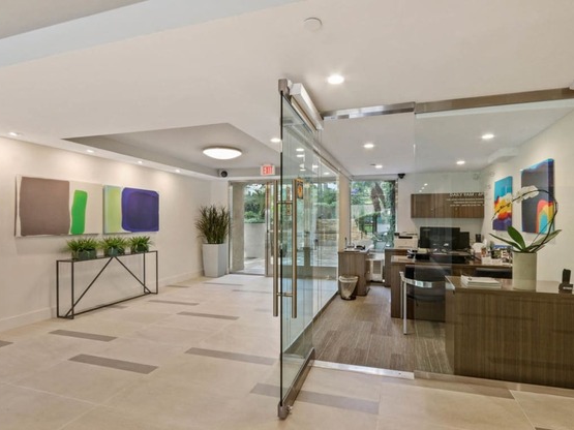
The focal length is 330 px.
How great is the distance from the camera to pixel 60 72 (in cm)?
243

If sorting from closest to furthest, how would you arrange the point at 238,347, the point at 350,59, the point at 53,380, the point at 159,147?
the point at 350,59 < the point at 53,380 < the point at 238,347 < the point at 159,147

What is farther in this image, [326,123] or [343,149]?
[343,149]

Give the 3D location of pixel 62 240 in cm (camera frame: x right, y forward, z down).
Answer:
(-346, 513, 39)

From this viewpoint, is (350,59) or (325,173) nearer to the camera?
(350,59)

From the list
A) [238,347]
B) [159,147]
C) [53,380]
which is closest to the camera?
[53,380]

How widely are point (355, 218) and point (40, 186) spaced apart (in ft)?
22.1

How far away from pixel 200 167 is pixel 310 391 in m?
5.90

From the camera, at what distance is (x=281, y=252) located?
2590 mm

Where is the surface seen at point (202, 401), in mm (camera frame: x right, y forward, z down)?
(-672, 2634, 1481)

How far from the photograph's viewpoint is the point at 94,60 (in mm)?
2235

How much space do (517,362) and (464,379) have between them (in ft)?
1.54

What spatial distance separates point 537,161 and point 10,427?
5043 mm

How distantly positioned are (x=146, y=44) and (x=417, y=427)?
10.1 ft

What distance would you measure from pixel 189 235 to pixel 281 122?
6318 millimetres

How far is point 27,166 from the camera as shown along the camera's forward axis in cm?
465

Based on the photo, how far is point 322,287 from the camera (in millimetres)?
5310

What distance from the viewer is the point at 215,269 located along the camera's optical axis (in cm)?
834

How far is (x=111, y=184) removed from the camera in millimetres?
6000

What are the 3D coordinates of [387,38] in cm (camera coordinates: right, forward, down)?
(59, 195, -104)

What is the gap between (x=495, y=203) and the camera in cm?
384

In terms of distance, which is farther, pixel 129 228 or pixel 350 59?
pixel 129 228

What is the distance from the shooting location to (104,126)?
3821mm
